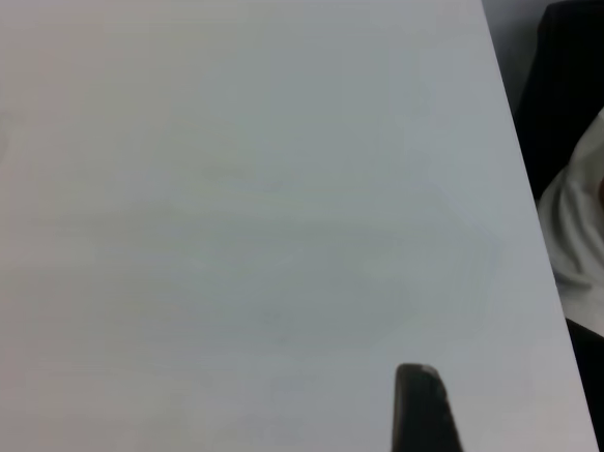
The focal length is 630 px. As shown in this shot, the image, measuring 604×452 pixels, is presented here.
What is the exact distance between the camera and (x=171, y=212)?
0.54 m

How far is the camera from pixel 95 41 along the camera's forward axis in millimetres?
638

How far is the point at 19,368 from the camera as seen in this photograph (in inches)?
18.17

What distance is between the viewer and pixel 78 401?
0.45 metres

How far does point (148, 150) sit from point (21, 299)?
17.1 cm

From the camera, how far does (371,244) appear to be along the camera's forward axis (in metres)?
0.54

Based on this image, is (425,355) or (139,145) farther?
(139,145)

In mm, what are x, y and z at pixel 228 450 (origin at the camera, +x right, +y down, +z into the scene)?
(-52, 159, 445)

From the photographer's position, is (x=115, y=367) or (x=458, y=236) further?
(x=458, y=236)

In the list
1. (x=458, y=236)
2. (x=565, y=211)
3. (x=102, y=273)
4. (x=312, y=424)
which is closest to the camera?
(x=312, y=424)

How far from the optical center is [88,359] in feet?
1.54

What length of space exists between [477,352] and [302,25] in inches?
15.22

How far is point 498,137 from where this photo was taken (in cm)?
62.0

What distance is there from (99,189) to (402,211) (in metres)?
0.27

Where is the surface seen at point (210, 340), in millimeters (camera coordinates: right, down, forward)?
(-70, 89, 485)

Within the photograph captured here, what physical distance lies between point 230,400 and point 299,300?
97 millimetres

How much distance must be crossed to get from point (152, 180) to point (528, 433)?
368mm

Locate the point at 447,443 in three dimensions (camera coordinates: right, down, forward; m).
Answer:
(0.022, 0.033, 0.097)

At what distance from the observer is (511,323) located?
0.52m

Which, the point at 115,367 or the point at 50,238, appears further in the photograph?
the point at 50,238

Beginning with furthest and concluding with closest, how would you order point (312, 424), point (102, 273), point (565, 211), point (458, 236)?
point (565, 211) → point (458, 236) → point (102, 273) → point (312, 424)

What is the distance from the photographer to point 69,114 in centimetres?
58.7

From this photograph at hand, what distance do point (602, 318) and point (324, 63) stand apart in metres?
0.43
